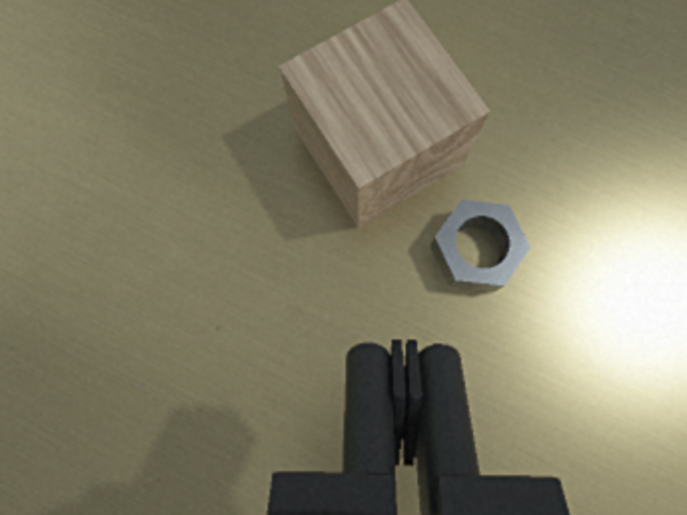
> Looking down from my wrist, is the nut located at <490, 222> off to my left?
no
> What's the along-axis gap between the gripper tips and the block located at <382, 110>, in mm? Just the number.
103
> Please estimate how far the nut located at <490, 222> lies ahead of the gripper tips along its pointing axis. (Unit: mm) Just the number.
109
